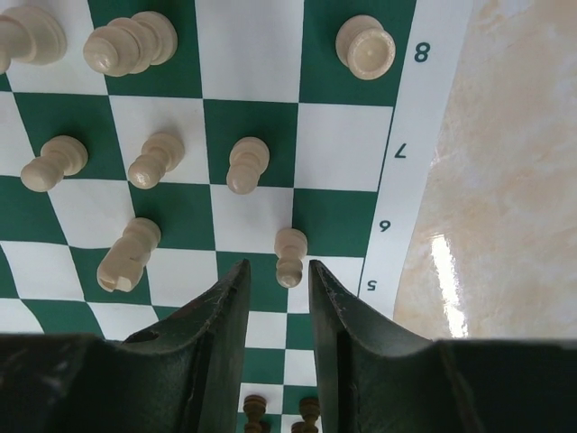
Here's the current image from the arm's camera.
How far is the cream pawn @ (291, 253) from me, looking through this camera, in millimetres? Its depth is about 156 mm.
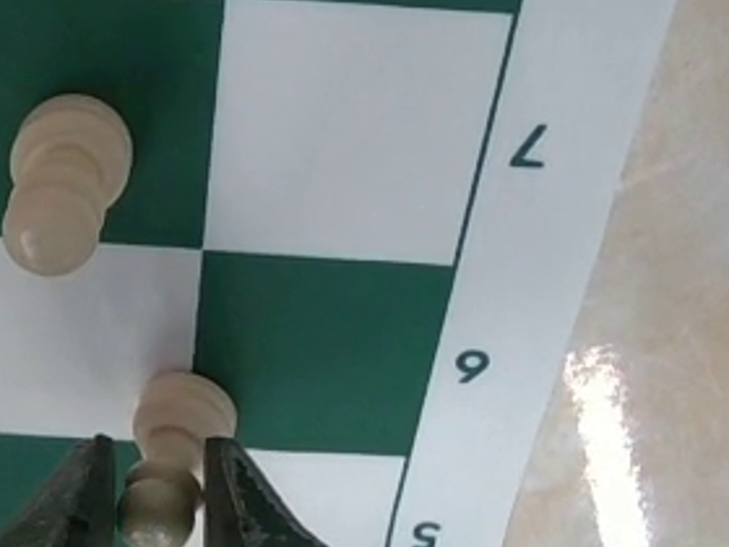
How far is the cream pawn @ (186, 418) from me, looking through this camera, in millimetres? Its depth is about 150 mm.
